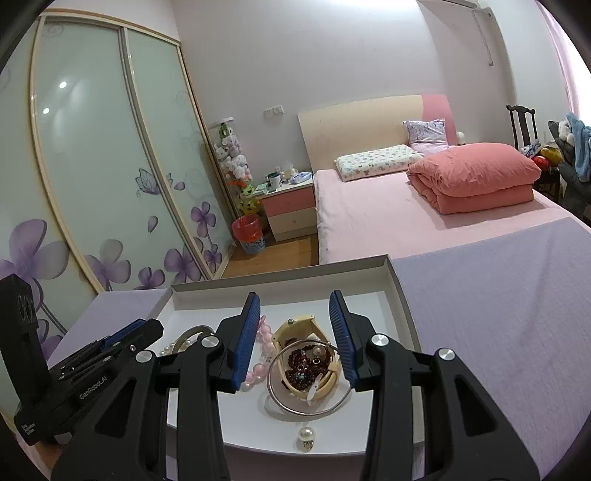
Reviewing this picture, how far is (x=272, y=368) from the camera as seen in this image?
0.19m

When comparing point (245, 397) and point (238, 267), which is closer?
point (245, 397)

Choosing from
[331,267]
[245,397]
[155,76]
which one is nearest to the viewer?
[245,397]

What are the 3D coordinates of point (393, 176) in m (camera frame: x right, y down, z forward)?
(0.689, -0.444, 1.448)

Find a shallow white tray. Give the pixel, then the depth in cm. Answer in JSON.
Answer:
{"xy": [398, 297], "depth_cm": 20.6}

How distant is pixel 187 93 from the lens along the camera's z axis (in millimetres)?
1648

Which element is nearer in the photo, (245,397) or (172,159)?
(245,397)

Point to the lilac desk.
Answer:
(499, 315)

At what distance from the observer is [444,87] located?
1.48 m

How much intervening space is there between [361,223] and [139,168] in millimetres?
1313

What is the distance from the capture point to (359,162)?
1.58 meters

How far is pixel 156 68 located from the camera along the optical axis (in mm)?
1181

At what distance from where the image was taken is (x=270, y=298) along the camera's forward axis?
0.29 meters

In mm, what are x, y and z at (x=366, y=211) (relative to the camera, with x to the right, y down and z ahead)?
(363, -148, 1124)

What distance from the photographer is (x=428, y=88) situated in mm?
1520

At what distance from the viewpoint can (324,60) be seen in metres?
1.54

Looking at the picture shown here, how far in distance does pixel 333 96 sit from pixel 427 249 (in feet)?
5.32

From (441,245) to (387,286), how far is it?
66.7 cm

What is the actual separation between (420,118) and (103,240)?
2461mm
